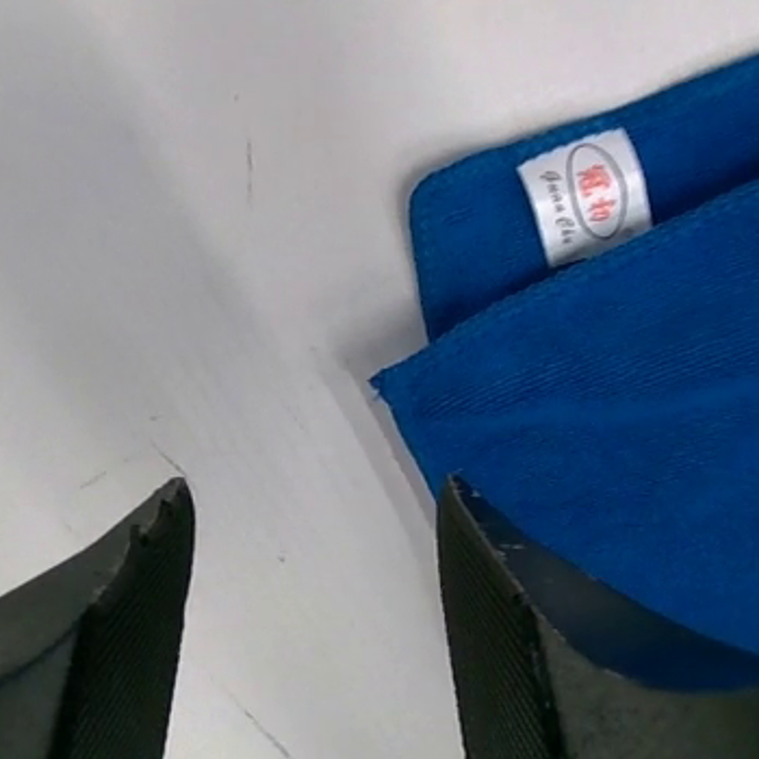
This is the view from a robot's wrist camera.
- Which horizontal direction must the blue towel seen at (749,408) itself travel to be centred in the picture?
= left
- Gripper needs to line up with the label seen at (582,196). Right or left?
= right
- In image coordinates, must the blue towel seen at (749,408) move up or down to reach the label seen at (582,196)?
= up
